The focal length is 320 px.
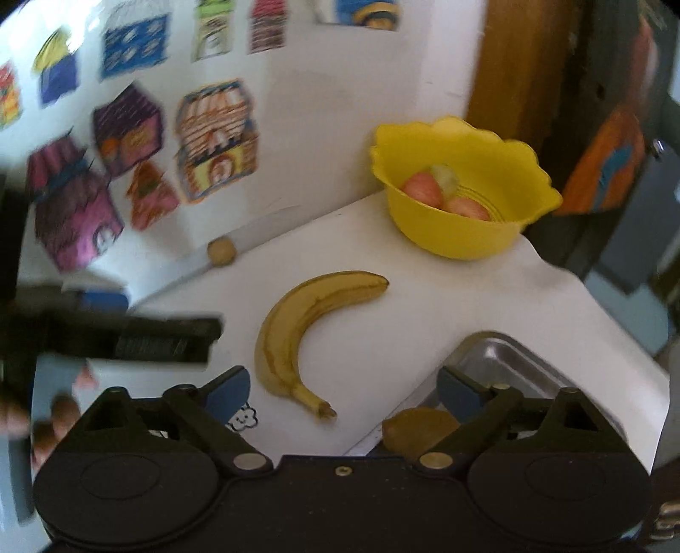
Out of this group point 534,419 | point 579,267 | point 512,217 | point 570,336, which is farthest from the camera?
point 579,267

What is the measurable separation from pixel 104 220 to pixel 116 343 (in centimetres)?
14.9

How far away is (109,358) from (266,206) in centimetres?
24.6

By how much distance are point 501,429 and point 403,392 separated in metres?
0.18

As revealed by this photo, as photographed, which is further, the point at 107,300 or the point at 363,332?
the point at 363,332

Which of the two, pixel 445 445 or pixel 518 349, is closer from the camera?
pixel 445 445

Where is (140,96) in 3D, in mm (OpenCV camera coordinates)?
(-150, -144, 165)

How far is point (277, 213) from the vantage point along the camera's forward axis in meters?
0.34

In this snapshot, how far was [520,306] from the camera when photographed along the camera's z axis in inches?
12.11

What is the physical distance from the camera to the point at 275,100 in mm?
252

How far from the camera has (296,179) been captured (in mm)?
330

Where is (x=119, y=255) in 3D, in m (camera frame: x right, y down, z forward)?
(-0.192, -0.032, 0.221)

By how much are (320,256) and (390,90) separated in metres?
0.23

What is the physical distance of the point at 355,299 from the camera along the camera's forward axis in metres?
0.28

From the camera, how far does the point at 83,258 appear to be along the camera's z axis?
0.646 ft

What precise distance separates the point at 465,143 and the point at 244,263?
12.48 inches

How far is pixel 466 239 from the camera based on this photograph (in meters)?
0.29

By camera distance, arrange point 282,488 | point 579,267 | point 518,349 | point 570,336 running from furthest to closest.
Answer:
point 579,267
point 570,336
point 518,349
point 282,488

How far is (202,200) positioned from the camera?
10.29 inches

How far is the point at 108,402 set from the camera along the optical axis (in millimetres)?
67

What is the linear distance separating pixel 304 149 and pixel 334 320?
0.597ft

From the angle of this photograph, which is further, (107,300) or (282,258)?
(282,258)

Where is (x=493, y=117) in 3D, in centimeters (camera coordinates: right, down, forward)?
(19.6, -23.1, 33.9)
